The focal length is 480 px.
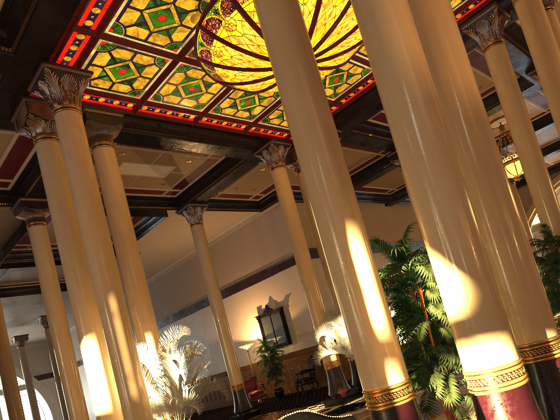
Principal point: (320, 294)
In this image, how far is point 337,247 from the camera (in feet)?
11.4

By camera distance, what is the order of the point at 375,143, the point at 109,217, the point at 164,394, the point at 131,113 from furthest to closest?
the point at 375,143
the point at 131,113
the point at 109,217
the point at 164,394

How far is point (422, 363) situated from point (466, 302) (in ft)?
3.79

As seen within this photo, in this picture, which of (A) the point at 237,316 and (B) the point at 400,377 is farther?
(A) the point at 237,316

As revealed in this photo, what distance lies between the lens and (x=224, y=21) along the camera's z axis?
21.4ft

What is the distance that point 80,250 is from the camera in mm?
6875

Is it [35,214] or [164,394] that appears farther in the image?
[35,214]

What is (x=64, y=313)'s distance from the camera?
32.2ft

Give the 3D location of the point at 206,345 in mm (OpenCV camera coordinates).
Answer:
(-4418, 2038, 19141)

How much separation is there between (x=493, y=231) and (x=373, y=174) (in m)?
11.7

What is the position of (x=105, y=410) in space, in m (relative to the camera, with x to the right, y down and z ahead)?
(-2.90, 1.60, 6.55)

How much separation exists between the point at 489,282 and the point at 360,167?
40.6 ft

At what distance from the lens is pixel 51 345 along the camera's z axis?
68.2ft

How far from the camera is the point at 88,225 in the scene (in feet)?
20.5

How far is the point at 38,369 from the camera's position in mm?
29459

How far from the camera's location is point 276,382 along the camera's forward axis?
15.1m

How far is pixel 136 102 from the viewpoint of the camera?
807cm

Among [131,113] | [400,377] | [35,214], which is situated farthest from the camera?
[35,214]

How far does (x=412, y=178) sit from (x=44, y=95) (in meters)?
5.92

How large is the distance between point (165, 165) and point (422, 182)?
30.0 feet

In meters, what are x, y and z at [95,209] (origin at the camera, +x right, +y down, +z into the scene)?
(-2.96, -1.13, 6.31)

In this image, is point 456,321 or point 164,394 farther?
point 164,394

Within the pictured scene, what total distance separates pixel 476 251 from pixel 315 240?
830 centimetres
